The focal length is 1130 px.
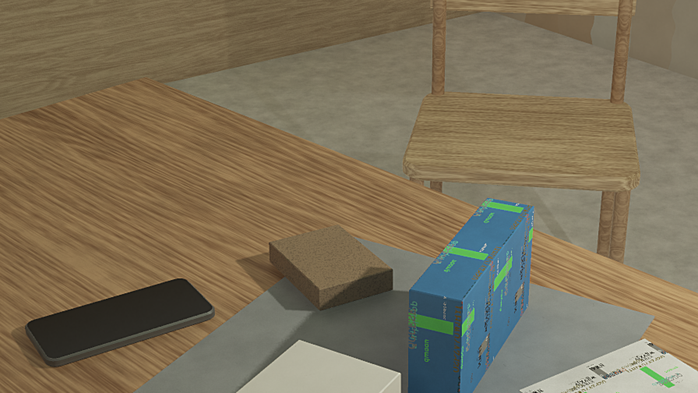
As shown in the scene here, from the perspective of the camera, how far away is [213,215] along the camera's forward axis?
113.8cm

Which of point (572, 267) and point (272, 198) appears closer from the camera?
point (572, 267)

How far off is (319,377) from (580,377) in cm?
19.3

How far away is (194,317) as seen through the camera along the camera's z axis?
94.6 centimetres

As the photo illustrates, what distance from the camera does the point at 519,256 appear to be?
91.1 cm

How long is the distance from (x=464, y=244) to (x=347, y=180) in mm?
362

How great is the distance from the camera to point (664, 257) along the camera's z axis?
272.4 centimetres

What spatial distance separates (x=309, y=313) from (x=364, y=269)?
0.064m

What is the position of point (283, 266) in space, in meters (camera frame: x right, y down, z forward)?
(-0.059, 0.063, 1.015)

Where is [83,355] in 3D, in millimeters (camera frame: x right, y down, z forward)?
(-212, 127, 902)

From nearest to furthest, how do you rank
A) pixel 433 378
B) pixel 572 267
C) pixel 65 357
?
pixel 433 378, pixel 65 357, pixel 572 267

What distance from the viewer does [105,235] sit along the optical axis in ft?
3.613

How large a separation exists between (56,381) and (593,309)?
0.446m

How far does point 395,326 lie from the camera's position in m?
0.940

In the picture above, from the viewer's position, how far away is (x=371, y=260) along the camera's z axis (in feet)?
3.282

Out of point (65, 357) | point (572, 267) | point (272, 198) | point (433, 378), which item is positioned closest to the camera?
point (433, 378)

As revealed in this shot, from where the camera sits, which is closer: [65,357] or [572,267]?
[65,357]

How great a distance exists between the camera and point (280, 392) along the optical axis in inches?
29.50

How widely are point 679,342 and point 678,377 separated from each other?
10.8 cm

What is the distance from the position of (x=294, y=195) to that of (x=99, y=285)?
0.250 metres

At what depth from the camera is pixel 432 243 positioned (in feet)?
3.532

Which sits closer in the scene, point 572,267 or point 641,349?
point 641,349

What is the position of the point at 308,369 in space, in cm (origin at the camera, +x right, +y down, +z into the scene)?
(-2.7, 11.9, 77.3)
